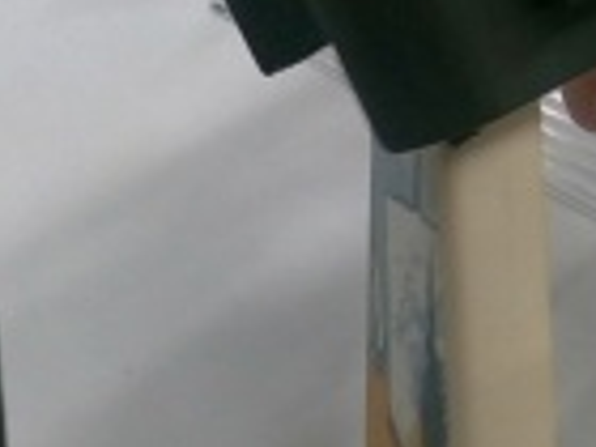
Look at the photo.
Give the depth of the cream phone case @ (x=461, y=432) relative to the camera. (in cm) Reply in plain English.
Along the camera's viewing axis, the cream phone case @ (x=461, y=432) is 10.9 cm out.

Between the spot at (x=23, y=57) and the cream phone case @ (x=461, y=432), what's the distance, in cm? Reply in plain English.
In the real scene, the spot at (x=23, y=57) and the cream phone case @ (x=461, y=432) are separated by 27.0 cm, point to point.

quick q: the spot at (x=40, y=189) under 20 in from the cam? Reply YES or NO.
YES.

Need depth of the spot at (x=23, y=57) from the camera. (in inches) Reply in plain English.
The spot at (x=23, y=57) lies at roughly 13.3 in from the camera.

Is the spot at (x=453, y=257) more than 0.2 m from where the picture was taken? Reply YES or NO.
NO.

